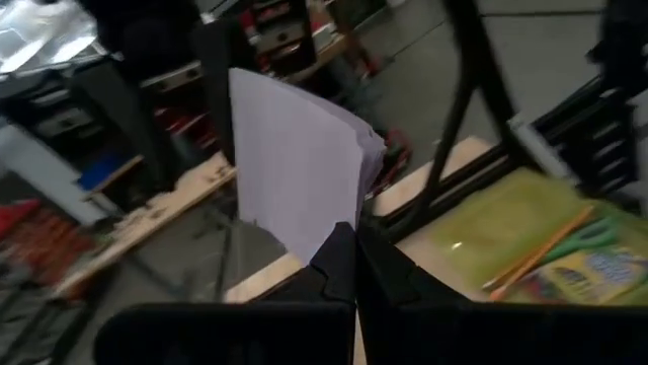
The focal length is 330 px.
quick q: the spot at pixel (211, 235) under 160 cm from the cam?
no
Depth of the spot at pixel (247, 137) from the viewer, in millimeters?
156
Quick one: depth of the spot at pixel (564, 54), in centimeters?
238
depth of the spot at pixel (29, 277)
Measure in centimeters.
357
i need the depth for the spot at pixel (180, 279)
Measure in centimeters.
325
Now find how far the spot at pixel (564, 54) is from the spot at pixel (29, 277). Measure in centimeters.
551
